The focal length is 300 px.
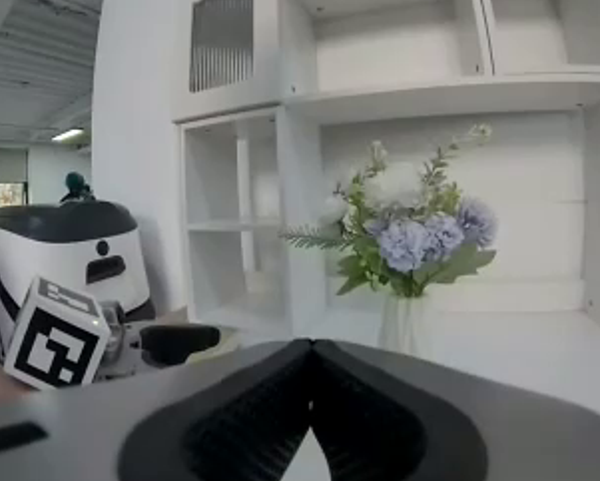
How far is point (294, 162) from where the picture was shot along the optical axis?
61.4cm

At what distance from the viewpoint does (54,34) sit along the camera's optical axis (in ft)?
5.79

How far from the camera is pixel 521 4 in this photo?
516 millimetres

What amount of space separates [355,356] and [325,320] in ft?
2.32

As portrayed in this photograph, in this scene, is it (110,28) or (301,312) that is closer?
(301,312)

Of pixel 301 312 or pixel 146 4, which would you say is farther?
pixel 146 4

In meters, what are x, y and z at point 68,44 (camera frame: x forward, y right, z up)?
(1.974, -2.088, 1.654)

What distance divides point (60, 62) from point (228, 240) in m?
3.11

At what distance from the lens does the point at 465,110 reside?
61.9cm

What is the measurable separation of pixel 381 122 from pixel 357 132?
7.0 centimetres

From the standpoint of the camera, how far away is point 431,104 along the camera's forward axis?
571mm

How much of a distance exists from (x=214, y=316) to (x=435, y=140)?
28.88 inches

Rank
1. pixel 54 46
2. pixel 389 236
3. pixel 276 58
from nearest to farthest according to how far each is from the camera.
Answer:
pixel 389 236 → pixel 276 58 → pixel 54 46

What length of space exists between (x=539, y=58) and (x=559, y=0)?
17.2 centimetres

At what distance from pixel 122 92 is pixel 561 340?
1.90 m

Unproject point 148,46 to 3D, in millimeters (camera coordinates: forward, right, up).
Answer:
(1159, -723, 880)

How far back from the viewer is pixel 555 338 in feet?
1.73

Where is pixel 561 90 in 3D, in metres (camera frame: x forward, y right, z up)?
(0.412, 0.496, 0.271)

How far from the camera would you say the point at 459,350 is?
56.3 cm

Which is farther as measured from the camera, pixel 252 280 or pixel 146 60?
pixel 146 60

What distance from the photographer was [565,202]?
0.59 metres

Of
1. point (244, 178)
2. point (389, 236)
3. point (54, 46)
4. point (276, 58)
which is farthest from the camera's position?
point (54, 46)

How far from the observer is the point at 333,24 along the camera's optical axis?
2.341 feet
